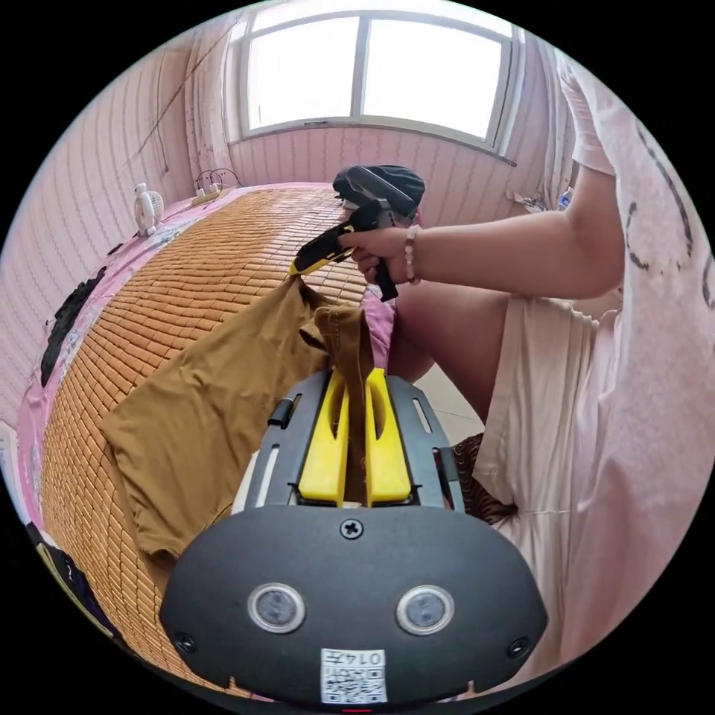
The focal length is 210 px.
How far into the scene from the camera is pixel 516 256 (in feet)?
0.57

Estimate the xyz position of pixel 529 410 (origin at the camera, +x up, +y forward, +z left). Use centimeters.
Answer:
(-5.2, 19.1, -19.5)

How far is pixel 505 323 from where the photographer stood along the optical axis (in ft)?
0.78

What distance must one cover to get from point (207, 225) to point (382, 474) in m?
1.14

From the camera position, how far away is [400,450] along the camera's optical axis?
0.07 meters

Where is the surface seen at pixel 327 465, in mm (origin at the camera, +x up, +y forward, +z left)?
(-35, 68, 11)

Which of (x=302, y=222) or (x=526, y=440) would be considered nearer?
(x=526, y=440)

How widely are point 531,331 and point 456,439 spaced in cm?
77.0

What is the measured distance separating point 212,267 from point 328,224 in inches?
15.37

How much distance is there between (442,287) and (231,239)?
69.8cm

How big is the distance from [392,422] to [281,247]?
604mm

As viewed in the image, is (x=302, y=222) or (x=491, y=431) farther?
(x=302, y=222)

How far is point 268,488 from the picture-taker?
5.8 centimetres

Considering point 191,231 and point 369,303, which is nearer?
point 369,303

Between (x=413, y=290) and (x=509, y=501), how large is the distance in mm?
394

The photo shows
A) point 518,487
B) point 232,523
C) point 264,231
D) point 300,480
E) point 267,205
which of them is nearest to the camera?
point 232,523

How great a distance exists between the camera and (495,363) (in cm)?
25.4

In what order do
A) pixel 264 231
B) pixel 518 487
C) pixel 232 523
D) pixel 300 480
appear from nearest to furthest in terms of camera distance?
1. pixel 232 523
2. pixel 300 480
3. pixel 518 487
4. pixel 264 231

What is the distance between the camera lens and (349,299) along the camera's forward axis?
0.40m

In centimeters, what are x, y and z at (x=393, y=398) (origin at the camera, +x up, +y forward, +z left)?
(-1.6, 9.6, -1.6)

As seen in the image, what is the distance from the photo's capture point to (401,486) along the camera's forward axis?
61mm

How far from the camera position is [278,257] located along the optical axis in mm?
486

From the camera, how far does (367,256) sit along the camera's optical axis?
281mm
